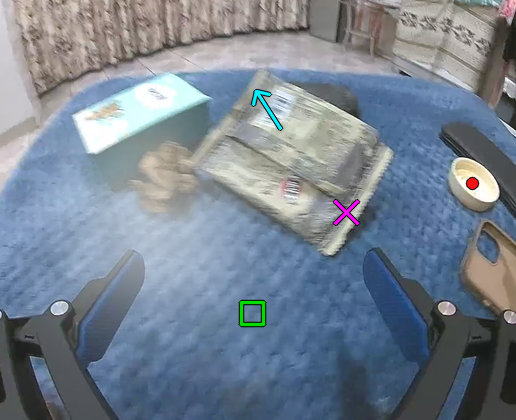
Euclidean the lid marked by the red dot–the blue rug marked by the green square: 24.6 cm.
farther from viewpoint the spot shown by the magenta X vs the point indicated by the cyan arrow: The point indicated by the cyan arrow.
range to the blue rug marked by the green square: 14.8 cm.
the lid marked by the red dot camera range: 21.2 cm.
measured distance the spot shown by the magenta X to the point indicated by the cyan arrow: 11.7 cm.
